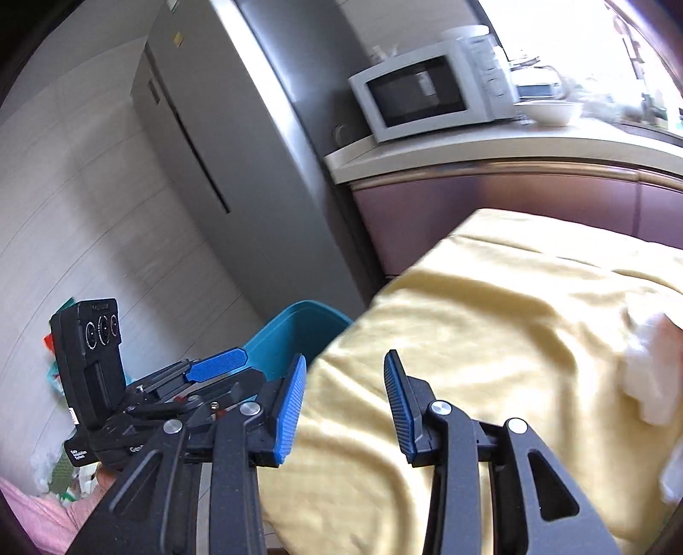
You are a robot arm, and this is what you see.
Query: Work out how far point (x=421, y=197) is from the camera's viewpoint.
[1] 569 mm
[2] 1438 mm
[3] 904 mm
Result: [1]
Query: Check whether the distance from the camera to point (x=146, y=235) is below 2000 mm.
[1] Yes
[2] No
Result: [1]
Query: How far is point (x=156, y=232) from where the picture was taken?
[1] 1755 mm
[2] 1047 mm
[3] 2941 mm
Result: [2]
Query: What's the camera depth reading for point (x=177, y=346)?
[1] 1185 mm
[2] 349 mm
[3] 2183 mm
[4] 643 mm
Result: [1]
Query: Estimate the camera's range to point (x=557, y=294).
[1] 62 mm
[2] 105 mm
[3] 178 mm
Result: [3]
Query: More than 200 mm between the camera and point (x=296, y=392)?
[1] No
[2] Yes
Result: [1]
